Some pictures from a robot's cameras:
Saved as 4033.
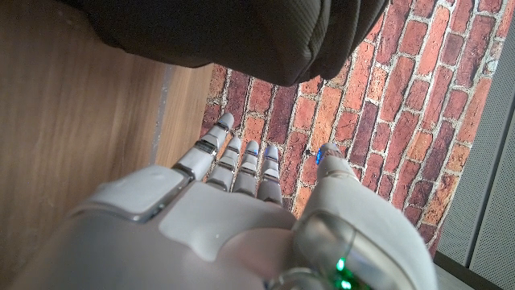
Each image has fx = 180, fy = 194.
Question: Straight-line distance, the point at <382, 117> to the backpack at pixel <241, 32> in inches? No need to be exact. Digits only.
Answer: 25

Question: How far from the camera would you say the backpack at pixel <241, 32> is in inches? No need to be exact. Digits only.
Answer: 3

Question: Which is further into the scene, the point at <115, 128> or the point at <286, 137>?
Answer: point at <286, 137>

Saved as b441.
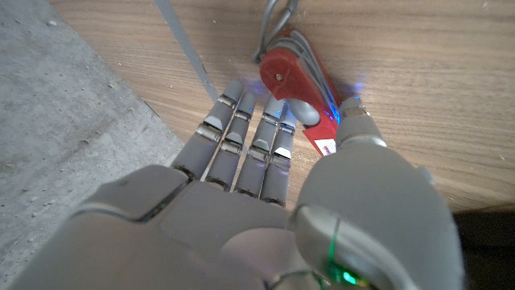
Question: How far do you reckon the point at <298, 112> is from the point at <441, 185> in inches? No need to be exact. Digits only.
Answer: 6

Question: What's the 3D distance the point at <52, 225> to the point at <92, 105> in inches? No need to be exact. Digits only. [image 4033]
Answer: 3

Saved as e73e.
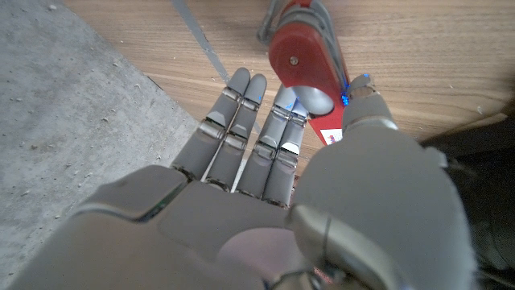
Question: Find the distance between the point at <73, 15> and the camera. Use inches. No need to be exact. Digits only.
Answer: 11

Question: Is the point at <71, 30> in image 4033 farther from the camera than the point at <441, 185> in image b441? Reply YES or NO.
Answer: NO.

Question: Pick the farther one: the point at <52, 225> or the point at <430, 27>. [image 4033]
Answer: point at <430, 27>

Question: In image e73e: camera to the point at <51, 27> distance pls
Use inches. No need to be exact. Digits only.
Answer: 10

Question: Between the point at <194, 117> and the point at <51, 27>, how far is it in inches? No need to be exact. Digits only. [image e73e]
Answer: 12

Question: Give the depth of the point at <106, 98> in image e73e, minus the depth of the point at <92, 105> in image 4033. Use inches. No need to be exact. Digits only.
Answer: 7

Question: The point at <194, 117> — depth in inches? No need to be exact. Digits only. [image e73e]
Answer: 21

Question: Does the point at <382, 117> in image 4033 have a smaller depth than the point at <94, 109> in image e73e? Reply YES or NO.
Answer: NO.

